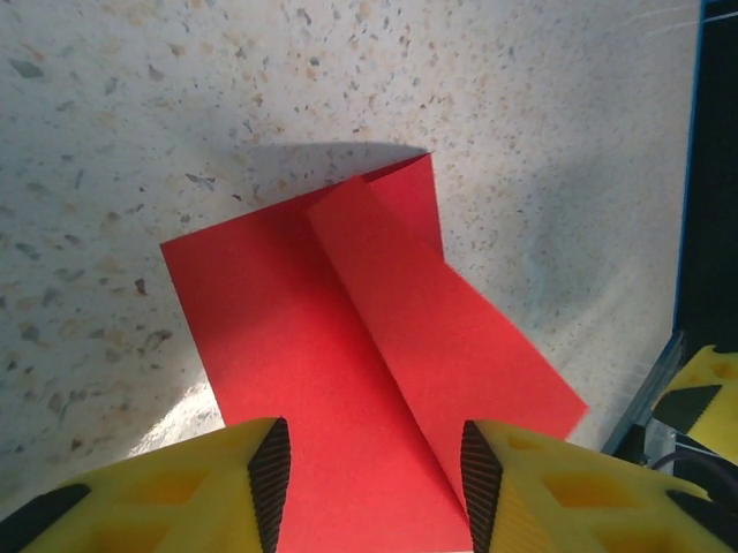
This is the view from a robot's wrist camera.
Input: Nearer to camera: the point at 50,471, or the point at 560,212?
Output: point at 50,471
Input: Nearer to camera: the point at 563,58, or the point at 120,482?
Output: point at 120,482
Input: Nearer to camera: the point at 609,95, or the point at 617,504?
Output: point at 617,504
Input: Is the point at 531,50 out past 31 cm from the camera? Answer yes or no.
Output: No.
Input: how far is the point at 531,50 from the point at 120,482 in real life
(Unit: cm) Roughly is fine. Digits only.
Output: 22
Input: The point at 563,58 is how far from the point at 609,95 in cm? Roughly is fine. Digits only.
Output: 8
